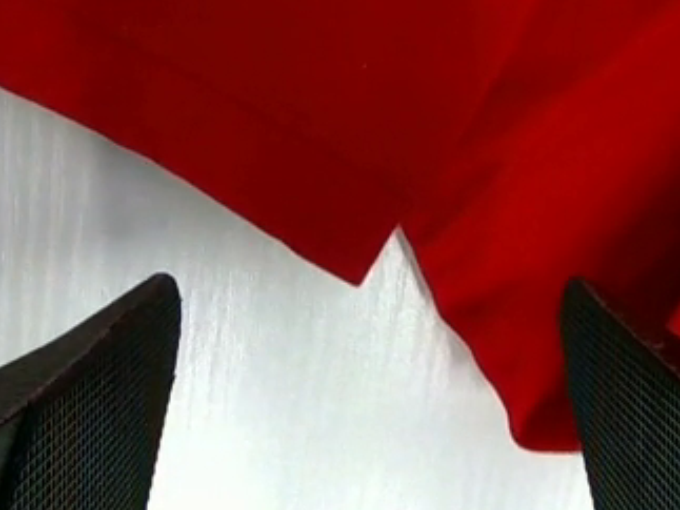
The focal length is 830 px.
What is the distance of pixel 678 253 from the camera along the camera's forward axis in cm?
19.0

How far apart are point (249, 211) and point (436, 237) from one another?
41 millimetres

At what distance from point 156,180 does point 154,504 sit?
77mm

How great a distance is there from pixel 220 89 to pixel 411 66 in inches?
1.43

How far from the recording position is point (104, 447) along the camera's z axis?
0.114 m

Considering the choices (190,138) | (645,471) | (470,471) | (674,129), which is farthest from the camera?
(470,471)

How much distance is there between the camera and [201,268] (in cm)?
17.0

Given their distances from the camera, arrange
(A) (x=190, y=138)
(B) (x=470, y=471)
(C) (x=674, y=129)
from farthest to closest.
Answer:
1. (B) (x=470, y=471)
2. (C) (x=674, y=129)
3. (A) (x=190, y=138)

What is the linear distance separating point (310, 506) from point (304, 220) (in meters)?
0.078

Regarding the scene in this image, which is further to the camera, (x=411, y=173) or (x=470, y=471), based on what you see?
(x=470, y=471)

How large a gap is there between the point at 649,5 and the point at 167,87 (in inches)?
3.88

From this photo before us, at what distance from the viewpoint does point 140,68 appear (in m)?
0.148

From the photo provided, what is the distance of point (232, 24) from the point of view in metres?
0.148

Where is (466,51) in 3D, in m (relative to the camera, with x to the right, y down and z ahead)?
(0.024, -0.039, 0.156)

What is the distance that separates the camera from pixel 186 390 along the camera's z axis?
0.593 feet

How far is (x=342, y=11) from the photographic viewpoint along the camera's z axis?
0.150m

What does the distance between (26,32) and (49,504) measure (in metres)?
0.084

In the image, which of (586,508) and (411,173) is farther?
(586,508)

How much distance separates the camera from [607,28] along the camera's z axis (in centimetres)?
16.4

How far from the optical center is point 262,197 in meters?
0.159

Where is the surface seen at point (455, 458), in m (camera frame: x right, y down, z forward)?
(0.029, 0.050, 0.207)

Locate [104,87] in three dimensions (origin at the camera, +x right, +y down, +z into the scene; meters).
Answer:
(-0.042, -0.030, 0.149)

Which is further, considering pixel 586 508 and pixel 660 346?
pixel 586 508
